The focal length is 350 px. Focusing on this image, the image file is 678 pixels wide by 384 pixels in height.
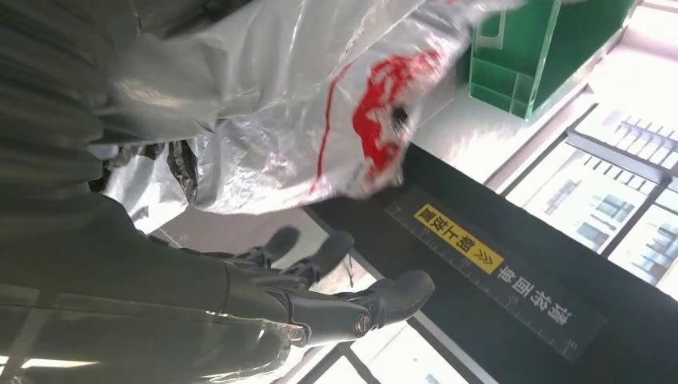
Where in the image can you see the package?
(320, 105)

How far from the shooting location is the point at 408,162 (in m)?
0.323
